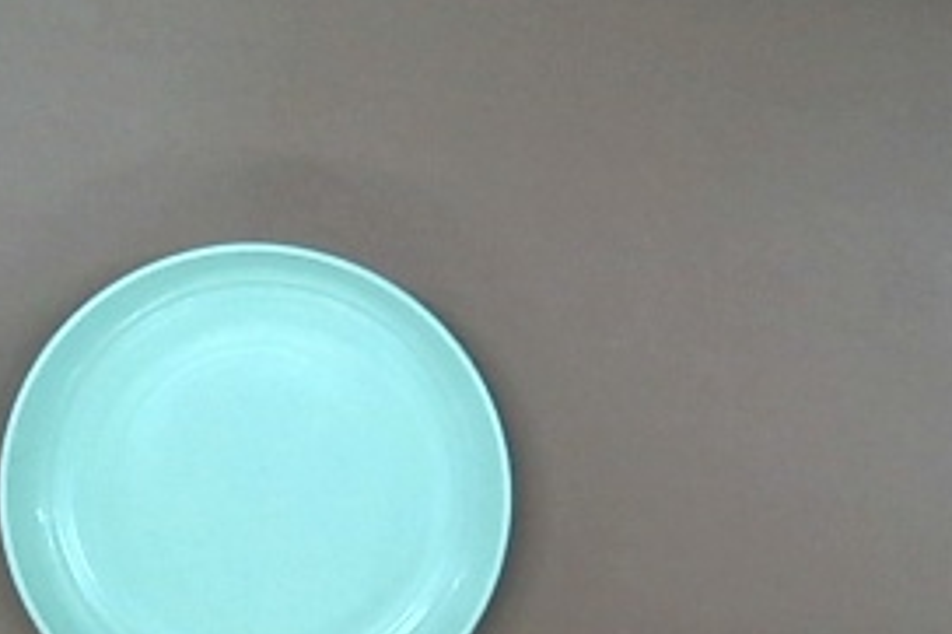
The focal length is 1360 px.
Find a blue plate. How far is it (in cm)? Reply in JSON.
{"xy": [257, 467], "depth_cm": 54.9}
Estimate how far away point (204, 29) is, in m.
0.535
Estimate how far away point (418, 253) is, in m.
0.549
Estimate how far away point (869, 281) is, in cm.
56.0
